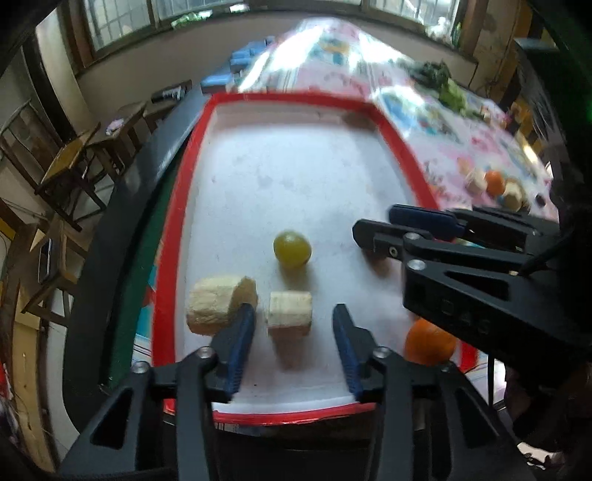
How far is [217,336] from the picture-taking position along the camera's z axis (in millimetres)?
88

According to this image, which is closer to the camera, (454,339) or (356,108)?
(454,339)

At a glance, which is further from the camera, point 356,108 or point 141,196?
point 356,108

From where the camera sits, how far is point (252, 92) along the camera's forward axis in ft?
0.70

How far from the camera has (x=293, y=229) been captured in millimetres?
173

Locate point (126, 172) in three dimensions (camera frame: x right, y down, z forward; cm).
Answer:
(-19.9, -9.2, 20.7)

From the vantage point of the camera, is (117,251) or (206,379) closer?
(206,379)

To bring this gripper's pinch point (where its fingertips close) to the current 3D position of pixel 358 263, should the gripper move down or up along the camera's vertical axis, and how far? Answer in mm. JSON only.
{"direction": "up", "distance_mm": 25}

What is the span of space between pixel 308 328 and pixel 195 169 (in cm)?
16.2

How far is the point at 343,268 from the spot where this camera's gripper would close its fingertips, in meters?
0.05

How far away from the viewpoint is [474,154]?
0.26m

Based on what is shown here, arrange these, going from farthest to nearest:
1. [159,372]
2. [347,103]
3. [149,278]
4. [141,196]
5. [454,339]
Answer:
[347,103] → [141,196] → [149,278] → [454,339] → [159,372]

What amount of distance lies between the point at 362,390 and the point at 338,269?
0.10 meters

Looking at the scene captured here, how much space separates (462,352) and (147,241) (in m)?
0.27

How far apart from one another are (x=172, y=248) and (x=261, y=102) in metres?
0.20

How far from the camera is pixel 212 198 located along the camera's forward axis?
0.18 meters

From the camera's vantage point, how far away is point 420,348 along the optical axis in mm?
112

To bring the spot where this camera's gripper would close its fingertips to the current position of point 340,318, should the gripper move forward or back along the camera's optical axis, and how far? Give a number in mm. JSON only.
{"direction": "back", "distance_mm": 28}

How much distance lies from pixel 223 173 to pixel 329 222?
0.10 m

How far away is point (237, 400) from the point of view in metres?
0.12

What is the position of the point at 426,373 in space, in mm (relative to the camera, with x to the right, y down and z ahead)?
(47, 44, 62)

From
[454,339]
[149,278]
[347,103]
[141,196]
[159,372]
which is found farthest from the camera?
[347,103]

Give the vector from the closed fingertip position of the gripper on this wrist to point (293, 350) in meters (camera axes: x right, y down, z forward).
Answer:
(0.000, 0.029, 0.004)

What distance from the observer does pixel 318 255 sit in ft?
0.54

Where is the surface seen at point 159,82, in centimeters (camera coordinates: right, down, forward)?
(-84.9, -106.3, 96.2)

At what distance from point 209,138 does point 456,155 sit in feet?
1.07

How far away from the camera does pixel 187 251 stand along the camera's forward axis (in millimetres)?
159
